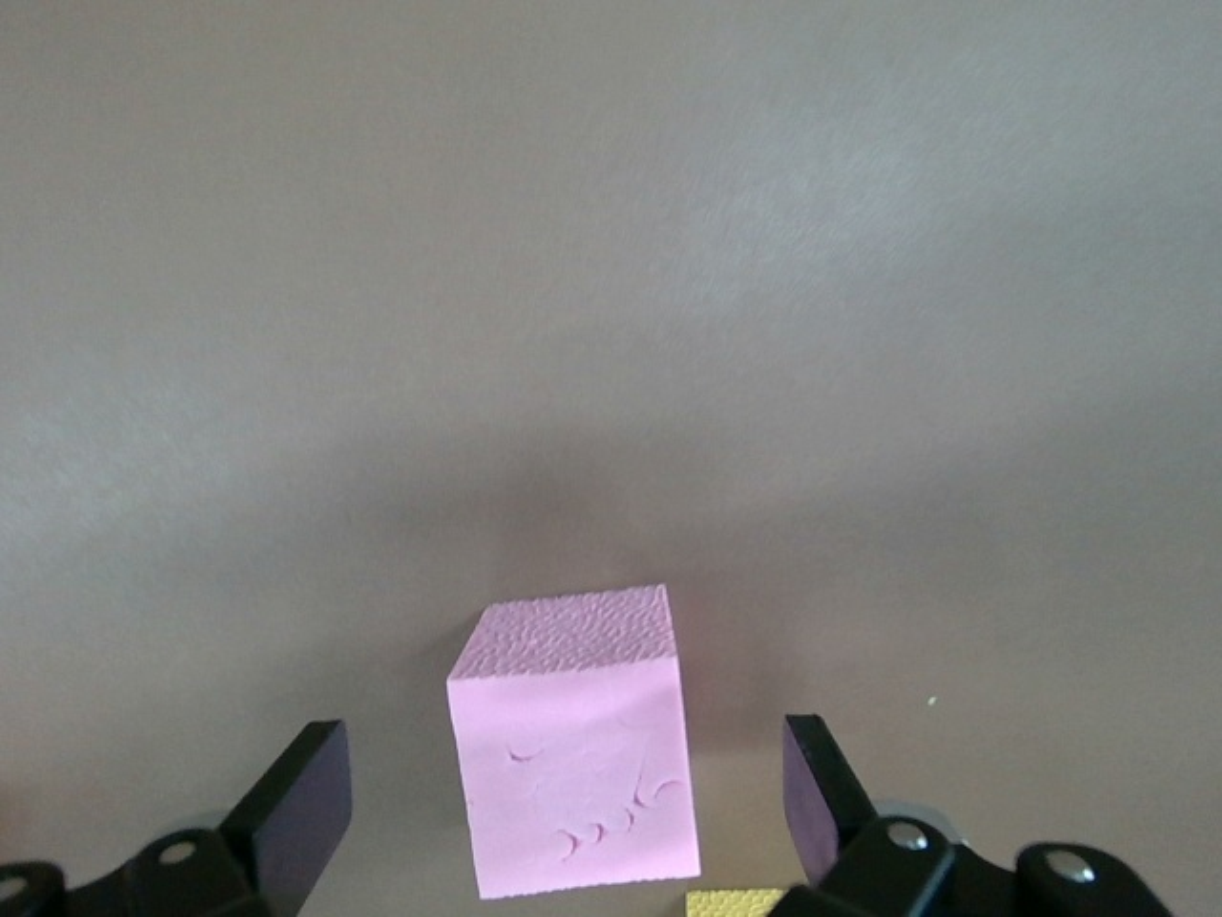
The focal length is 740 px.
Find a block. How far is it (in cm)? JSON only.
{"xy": [566, 696], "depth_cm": 18.8}
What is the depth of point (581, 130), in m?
0.225
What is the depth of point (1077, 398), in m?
0.236
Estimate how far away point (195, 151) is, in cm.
22.6
